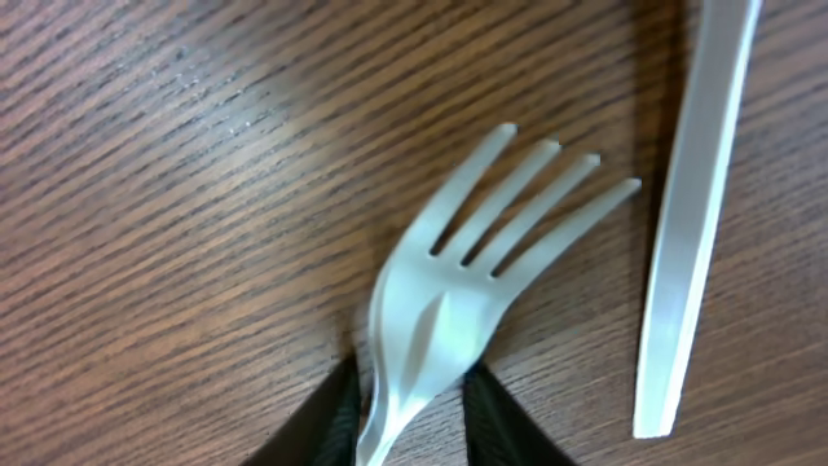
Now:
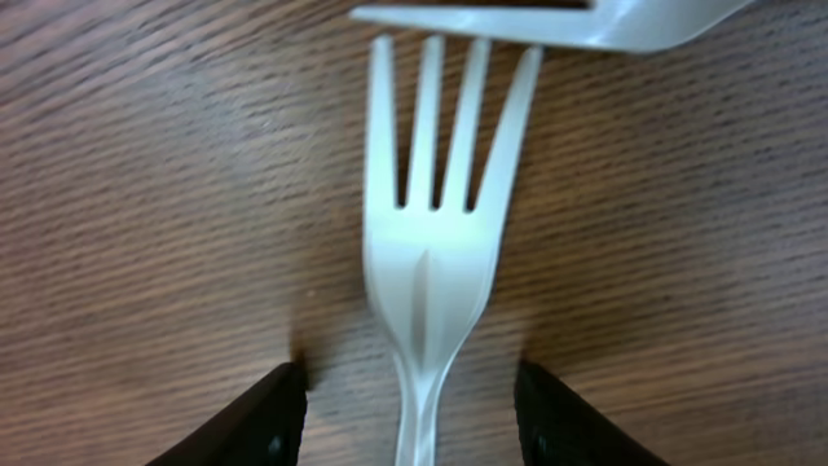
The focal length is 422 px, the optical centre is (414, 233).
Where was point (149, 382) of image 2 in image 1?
[294, 112]
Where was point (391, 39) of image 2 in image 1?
moved
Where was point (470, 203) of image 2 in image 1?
moved
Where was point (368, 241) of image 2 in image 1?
moved
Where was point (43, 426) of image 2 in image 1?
[164, 225]
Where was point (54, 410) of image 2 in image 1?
[175, 195]
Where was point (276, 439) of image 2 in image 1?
on the gripper
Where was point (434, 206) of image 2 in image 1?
moved
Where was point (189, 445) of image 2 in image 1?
on the gripper
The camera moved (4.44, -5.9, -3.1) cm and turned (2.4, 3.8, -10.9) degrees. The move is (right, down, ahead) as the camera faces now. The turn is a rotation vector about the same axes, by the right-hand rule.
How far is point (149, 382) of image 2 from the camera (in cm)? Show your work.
Match in image 1: (294, 112)
Lens distortion: small
Corrected for the turn = (294, 112) rotated by (-2.4, -3.8, 10.9) degrees = (289, 105)
Parallax in y = 105 - 382 = -277 px
Pixels from centre = 105 - 233 = -128 px
Depth = (focal length · move down - pixels from centre · move ahead) / parallax = (422 · (-5.9) - (-128) · (-3.1)) / (-277) = (-2489.8 - 396.8) / (-277) = -2886.6 / (-277) = 10.4 cm
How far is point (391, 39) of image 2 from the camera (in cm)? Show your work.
Match in image 1: it moved, so can't triangulate
Estimated depth ≈ 7.2 cm
